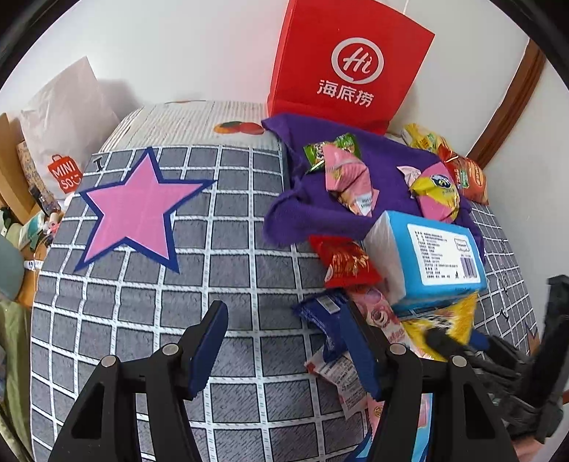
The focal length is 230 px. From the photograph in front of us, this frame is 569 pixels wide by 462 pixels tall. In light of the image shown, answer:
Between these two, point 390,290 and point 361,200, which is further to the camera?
point 361,200

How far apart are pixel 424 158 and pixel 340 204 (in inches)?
10.44

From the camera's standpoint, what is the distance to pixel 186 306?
16.9 cm

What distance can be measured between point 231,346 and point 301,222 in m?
0.128

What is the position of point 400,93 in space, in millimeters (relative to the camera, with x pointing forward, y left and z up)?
(303, -203, 246)

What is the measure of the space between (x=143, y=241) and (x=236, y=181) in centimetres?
12.7

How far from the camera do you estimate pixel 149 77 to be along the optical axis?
0.315m

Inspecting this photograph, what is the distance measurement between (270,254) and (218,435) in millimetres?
171

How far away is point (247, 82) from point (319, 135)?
0.201 m

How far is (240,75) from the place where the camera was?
36.3 cm

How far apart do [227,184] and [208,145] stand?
8.0 cm

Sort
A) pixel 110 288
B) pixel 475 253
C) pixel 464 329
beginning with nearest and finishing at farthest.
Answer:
pixel 464 329, pixel 110 288, pixel 475 253

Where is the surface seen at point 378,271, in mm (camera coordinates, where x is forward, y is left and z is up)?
(208, -94, -39)

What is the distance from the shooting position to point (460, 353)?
11.5cm

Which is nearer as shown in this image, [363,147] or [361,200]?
[361,200]

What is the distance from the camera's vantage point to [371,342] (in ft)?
0.247

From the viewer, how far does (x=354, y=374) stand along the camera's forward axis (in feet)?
0.462

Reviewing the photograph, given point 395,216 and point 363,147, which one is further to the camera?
point 363,147

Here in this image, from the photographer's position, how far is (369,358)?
0.226 ft

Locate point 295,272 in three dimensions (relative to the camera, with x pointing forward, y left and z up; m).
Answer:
(0.210, -0.010, -0.040)

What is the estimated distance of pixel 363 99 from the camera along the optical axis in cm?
31.8

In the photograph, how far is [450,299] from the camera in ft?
0.644

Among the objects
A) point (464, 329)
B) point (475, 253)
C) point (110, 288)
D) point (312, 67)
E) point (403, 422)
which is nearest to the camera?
point (403, 422)
